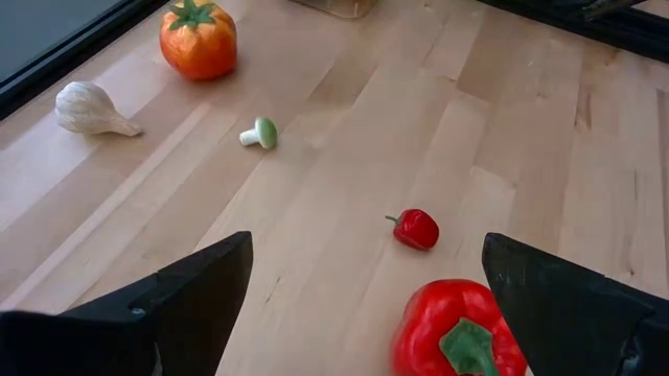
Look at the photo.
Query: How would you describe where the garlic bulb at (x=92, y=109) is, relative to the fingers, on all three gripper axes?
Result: Your fingertips get to the garlic bulb at (x=92, y=109) if you move the hand 228 millimeters to the left, 23 millimeters up and 206 millimeters forward.
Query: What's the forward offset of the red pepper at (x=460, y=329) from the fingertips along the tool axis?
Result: Looking down the gripper's axis, the fingertips are behind the red pepper at (x=460, y=329) by 51 millimeters.
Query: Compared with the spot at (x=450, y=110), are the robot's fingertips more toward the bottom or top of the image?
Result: The robot's fingertips are closer to the bottom edge than the spot at (x=450, y=110).
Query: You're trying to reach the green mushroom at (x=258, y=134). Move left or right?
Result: Measured against the claw, the green mushroom at (x=258, y=134) lies left.
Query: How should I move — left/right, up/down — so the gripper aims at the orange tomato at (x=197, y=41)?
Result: Centering the claw on the orange tomato at (x=197, y=41) means moving it 149 millimeters to the left and 82 millimeters up.
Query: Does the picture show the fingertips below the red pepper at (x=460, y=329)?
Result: No.
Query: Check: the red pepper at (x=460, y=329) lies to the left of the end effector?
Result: No
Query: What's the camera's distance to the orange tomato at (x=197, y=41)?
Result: In this image, the depth of the orange tomato at (x=197, y=41) is roughly 328 millimeters.
